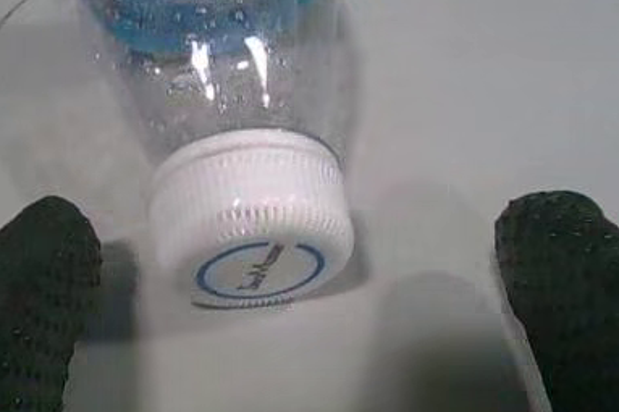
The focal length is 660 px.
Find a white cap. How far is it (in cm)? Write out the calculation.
Location: (251, 225)
Edge pixels: (154, 237), (344, 199)
Span in the image = √((344 − 154)² + (237 − 199)²) = 194 px
Physical span ≈ 2.8 cm
Depth = focal length × physical span / span in the image = 660 × 2.8 / 194 = 9.5 cm
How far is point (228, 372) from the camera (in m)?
0.11
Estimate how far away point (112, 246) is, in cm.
12.4
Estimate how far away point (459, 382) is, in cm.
10.4
